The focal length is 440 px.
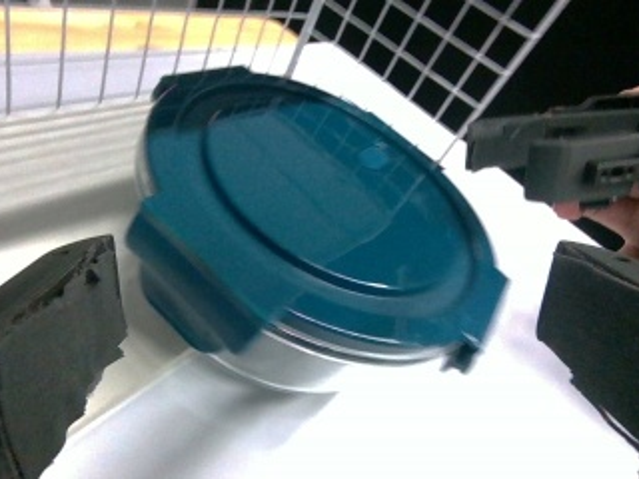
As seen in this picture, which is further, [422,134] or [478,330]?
[422,134]

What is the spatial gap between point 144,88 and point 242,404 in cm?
21.2

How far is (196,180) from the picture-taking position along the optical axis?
13.8cm

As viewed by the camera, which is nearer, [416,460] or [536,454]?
[416,460]

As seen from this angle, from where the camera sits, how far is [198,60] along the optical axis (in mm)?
346

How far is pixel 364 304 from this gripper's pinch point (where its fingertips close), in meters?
0.028

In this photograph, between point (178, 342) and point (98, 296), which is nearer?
point (98, 296)

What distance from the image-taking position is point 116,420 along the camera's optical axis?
153 mm

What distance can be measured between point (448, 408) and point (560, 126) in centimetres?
15.3

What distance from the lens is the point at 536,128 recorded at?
0.221m

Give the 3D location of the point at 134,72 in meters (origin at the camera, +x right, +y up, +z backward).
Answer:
(-0.127, 0.114, -0.288)

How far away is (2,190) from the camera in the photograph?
17.8 cm

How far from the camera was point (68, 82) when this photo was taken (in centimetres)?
25.0

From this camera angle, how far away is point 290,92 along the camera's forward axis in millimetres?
206

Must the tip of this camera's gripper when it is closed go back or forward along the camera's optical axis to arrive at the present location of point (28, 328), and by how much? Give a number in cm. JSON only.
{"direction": "back", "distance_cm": 6.1}

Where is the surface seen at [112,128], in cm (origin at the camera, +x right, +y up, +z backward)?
(-11.7, 6.3, -23.7)

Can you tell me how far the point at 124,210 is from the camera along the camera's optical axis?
20.2 cm

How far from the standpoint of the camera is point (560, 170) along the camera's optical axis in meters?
0.168

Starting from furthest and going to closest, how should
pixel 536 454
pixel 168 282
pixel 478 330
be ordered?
pixel 536 454 > pixel 478 330 > pixel 168 282

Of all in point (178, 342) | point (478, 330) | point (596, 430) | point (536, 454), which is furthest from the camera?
point (596, 430)

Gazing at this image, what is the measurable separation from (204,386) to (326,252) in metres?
0.083

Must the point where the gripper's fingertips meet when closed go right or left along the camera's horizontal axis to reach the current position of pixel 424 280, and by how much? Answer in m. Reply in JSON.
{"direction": "right", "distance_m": 0.035}

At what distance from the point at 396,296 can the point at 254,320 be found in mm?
53

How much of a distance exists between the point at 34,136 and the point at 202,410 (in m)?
0.158

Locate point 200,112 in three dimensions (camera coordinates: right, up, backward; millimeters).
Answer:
(-46, 49, -165)

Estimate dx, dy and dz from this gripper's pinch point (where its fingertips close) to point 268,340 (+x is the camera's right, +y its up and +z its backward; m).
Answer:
(-0.016, -0.021, -0.008)

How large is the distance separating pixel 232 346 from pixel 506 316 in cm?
24.8
